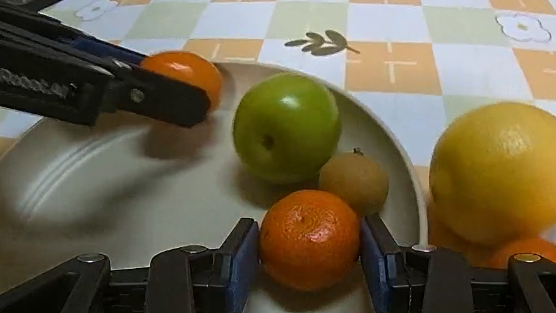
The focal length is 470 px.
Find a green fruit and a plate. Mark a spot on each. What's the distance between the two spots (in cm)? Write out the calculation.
Green fruit: pixel (287, 124), depth ≈ 18.1 cm
Plate: pixel (129, 187), depth ≈ 21.2 cm
Offset across the image ≈ 8.3 cm
Depth offset = 21.2 - 18.1 = 3.1 cm
Straight-line distance = sqrt(offset across the image^2 + depth offset^2) = sqrt(8.3^2 + 3.1^2) = 8.9 cm
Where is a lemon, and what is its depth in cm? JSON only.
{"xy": [505, 167], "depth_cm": 15.2}
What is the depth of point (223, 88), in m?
0.238
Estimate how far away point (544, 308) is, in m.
0.067
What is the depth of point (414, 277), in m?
0.098
